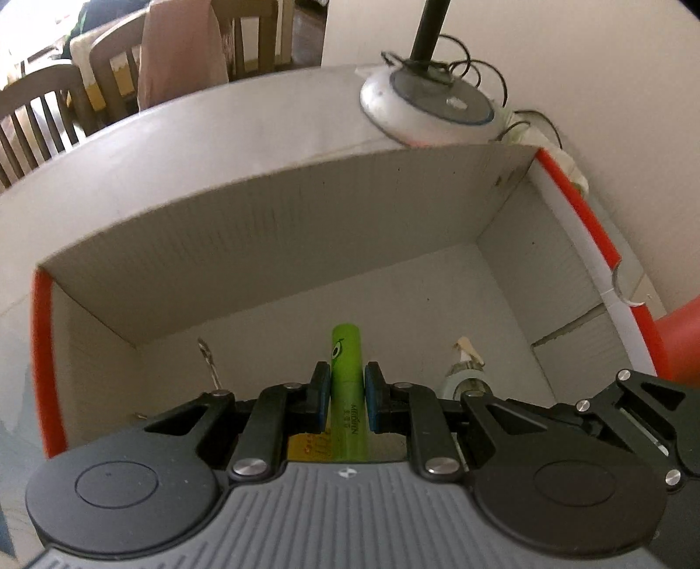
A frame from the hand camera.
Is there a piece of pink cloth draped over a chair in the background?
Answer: Yes, there is.
distance from the open cardboard box located at (x=573, y=197) to the surface at (x=465, y=294)? In centimeters, please. Roughly is fine.
Answer: 11 centimeters
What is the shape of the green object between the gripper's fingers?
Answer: The green object is a slender cylinder.
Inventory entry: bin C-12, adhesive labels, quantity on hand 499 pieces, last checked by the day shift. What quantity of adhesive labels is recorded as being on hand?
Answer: 499 pieces
What's the depth to the open cardboard box located at (x=573, y=197)? In centimeters, please. Roughly is fine.
Answer: 15 centimeters
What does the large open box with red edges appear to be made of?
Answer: Cardboard
